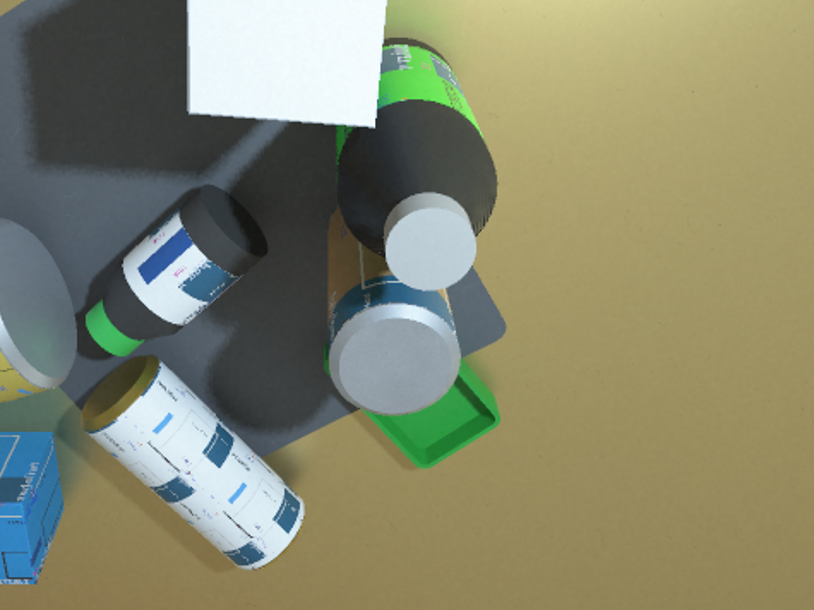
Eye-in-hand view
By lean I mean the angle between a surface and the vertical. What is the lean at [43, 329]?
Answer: 0 deg
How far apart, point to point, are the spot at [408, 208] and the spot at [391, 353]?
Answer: 8.1 centimeters
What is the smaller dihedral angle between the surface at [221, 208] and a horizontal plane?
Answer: 90 deg
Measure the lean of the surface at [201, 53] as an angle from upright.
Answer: 90 deg
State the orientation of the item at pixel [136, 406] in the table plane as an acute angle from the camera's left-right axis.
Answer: 55 deg
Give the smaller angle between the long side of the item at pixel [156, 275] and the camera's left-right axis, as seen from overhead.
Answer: 41 deg
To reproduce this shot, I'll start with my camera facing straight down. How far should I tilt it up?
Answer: 29 deg
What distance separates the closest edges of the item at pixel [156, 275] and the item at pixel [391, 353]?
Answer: 3.0 centimeters
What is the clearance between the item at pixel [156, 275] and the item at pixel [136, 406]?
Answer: 0.9 centimeters
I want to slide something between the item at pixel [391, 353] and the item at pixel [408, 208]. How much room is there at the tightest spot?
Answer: 1.2 centimeters
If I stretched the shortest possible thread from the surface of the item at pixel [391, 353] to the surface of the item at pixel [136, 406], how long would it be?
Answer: 10.7 centimeters
